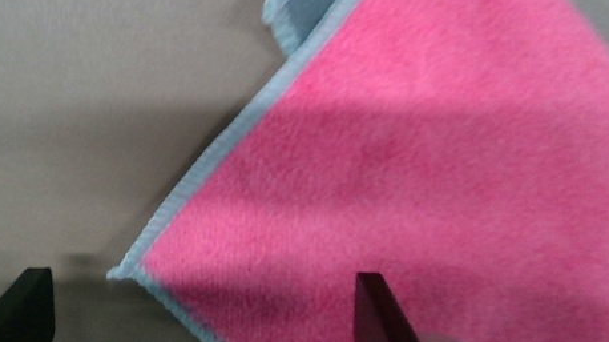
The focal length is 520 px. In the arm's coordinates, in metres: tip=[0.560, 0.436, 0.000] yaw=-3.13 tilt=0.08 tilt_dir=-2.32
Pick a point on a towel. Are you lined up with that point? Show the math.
Towel: pixel (450, 140)
Spot straight below the gripper: (208, 282)
Offset right in the picture ≈ 0.077 m
Offset up in the picture ≈ 0.044 m
Picture right, in the arm's axes = (cos(yaw), sin(yaw)) = (cos(-3.13), sin(-3.13)) = (-1.000, -0.012)
Picture up, in the arm's axes = (-sin(yaw), cos(yaw)) = (0.012, -1.000)
Move = offset right × picture right + offset up × picture up = 0.077 × (-1.000, -0.012) + 0.044 × (0.012, -1.000) = (-0.076, -0.045) m
Goal = tip + move = (0.560, 0.436) + (-0.076, -0.045) = (0.484, 0.391) m
Length of the move = √((-0.076)² + (-0.045)²) = 0.088 m
Lined up (within 0.02 m)? 0.088 ≥ 0.02, so no
